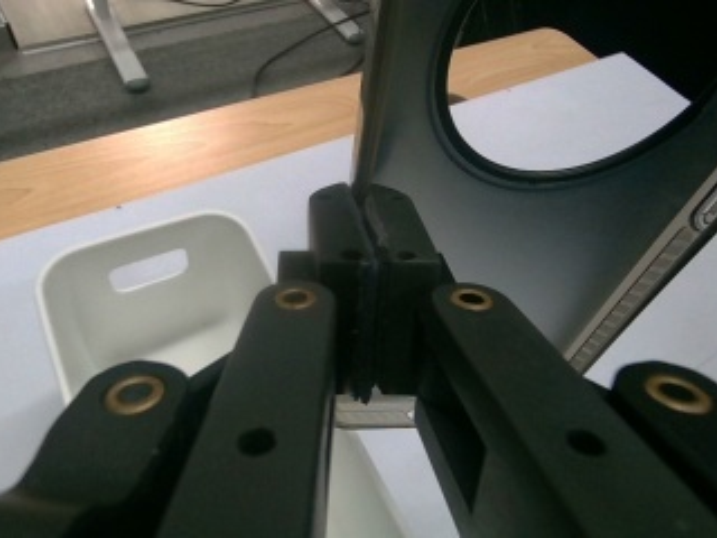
In this photo, does point 384,297 lie less than 5cm from the point the shot was taken from? Answer yes or no.
no
How far from the camera would you say point 460,344 is (cm)? A rough figure will do. Digits only.
7
From where this photo was taken, how far away is point 225,474 (cm)? A rough figure will do. Digits only.
5
